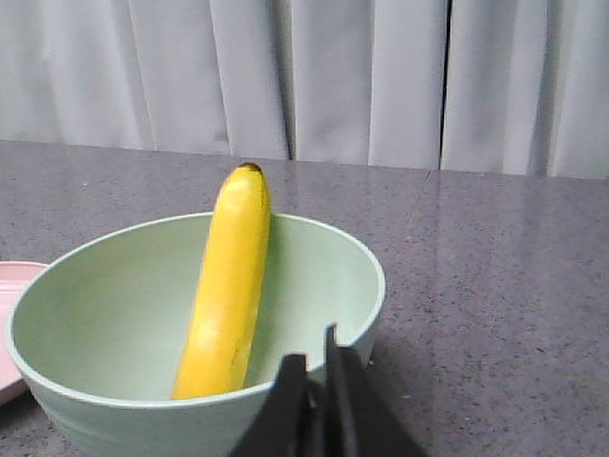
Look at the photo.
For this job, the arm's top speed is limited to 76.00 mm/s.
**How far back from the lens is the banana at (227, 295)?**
37.7 cm.

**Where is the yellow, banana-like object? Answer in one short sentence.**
It is in the pale green bowl.

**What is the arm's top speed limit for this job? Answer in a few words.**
76.00 mm/s

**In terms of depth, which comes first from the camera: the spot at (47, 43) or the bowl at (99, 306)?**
The bowl at (99, 306).

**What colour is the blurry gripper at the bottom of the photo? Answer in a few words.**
Black or very dark

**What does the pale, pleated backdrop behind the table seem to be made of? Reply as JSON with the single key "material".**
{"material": "fabric"}

